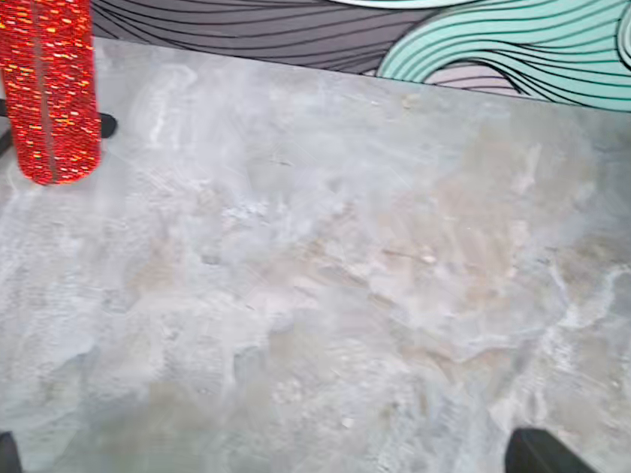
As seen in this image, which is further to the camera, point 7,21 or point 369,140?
point 369,140

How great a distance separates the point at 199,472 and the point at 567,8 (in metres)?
0.495

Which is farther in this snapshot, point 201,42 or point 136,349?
point 201,42

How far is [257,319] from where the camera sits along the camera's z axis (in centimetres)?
28.0

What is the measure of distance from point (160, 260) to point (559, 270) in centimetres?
25.8

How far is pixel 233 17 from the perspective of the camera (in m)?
0.467

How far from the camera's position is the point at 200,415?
0.799 feet

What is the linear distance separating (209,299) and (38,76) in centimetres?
13.9

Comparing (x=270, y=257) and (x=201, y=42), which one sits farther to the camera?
(x=201, y=42)

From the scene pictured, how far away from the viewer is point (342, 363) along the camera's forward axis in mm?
278

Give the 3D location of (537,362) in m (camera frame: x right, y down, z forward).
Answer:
(0.121, 0.062, 0.306)

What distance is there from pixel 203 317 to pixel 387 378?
0.329 ft

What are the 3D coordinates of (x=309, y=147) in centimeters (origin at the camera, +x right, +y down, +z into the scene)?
(-0.6, -6.5, 38.6)

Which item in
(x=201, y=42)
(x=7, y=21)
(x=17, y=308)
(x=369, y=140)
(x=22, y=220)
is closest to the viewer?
(x=7, y=21)

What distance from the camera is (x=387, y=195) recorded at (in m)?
0.369

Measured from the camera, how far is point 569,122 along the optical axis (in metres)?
0.486

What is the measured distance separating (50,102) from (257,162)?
0.546ft

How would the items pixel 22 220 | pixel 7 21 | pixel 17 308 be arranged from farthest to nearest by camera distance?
1. pixel 22 220
2. pixel 17 308
3. pixel 7 21

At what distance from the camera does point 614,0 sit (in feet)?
1.605

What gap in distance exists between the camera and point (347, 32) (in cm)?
48.8

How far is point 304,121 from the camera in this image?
1.340 feet

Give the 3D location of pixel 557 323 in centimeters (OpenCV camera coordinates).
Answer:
(14.1, 4.6, 32.6)

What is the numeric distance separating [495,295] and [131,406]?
220 mm
